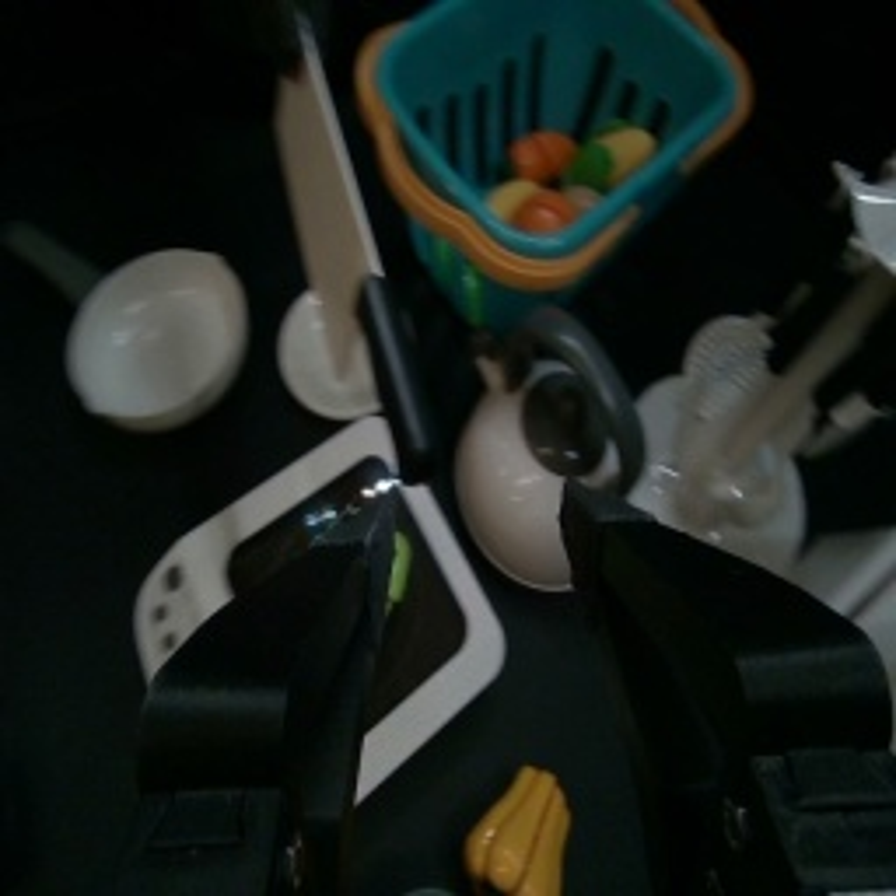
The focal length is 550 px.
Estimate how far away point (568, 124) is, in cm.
51.4
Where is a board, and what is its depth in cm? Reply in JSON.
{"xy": [204, 558], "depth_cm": 33.4}
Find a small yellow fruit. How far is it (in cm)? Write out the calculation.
Position in the image: (519, 834)
Edge pixels: (477, 826), (564, 836)
Apparent size = √((564 - 477)² + (836 - 826)²) = 88 px
Actual size ≈ 4.9 cm
Distance from the camera = focal length · actual size / apparent size = 550 · 4.9 / 88 = 30.6 cm
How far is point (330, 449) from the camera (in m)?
0.376
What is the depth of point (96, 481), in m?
0.382
